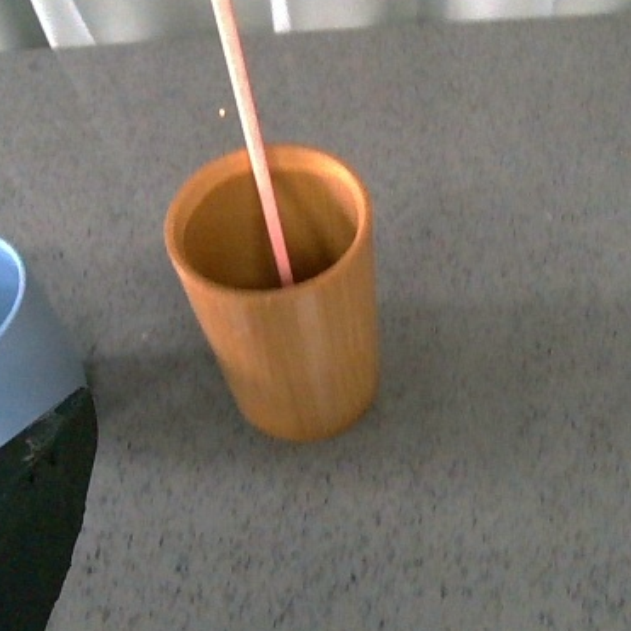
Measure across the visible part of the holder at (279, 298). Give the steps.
Real size ≈ 7.2 cm
Edge pixels: (190, 297), (373, 289)
Size in pixels = √((373 − 190)² + (297 − 289)²) = 183 px
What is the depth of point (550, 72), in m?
0.486
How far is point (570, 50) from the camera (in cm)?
49.7
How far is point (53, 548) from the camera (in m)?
0.086
